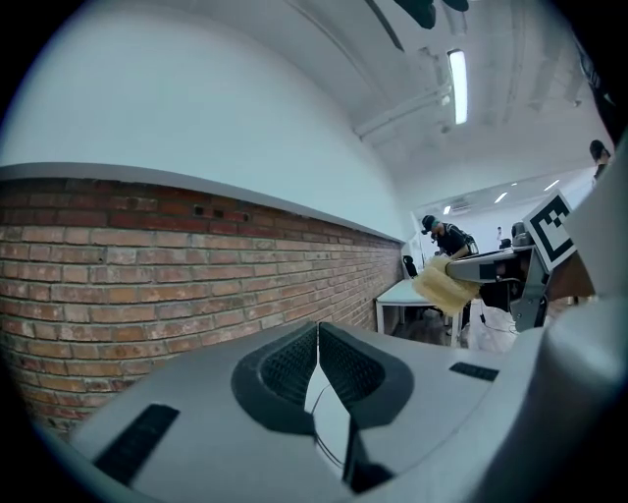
(1) How far is the point at (294, 307) from the sponge at (439, 286)?
Solution: About 65 centimeters apart.
(2) How far is the point at (406, 251) from the point at (406, 308)?
Solution: About 114 centimeters apart.
(3) How far is the point at (366, 224) from the point at (394, 268)?
Solution: About 143 centimeters apart.
(4) How far is the point at (429, 184) from the point at (204, 261)?
Solution: About 379 centimeters apart.
(5) Which would the camera see as farther away: the sponge at (439, 286) or the point at (429, 184)?
Solution: The point at (429, 184) is farther.
(6) what is distance of the point at (204, 261) to the camera
Solution: Around 45 centimeters.
